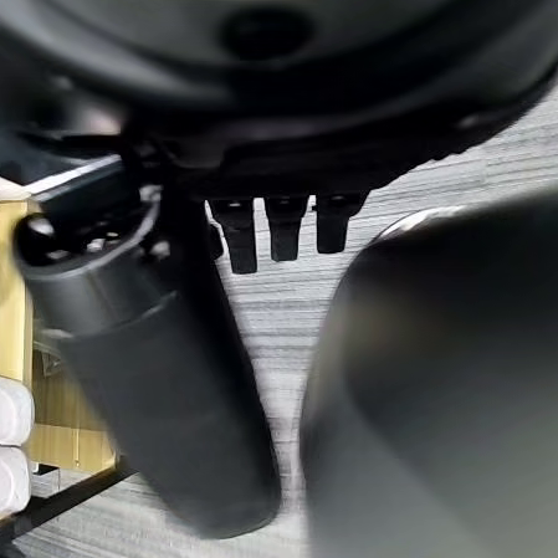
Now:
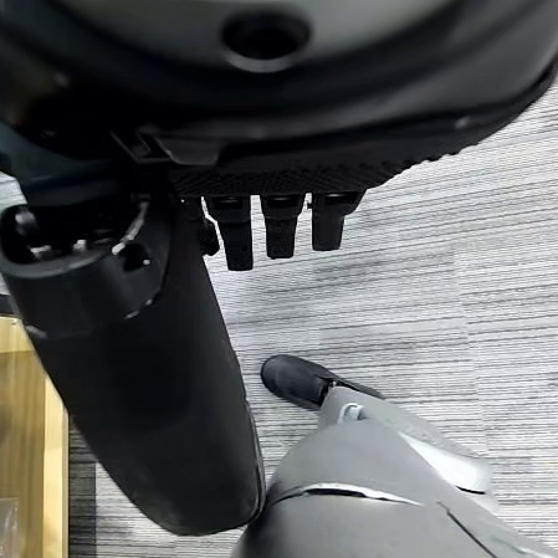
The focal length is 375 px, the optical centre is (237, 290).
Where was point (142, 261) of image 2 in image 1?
on the gripper
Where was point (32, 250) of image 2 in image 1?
on the gripper
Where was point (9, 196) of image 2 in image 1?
hidden
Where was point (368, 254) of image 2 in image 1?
hidden
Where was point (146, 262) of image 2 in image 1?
on the gripper
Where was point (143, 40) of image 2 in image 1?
on the gripper
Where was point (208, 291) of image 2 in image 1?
on the gripper
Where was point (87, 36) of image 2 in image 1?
on the gripper
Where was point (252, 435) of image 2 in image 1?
on the gripper
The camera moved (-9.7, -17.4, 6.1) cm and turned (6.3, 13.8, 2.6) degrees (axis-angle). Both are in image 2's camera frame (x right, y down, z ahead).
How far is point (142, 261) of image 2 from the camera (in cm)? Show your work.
Same point in image 1: it moves with the camera, so can't triangulate
Depth by eye ≈ 6.4 cm
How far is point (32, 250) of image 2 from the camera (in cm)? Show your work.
Same point in image 1: it moves with the camera, so can't triangulate
Depth by eye ≈ 6.7 cm
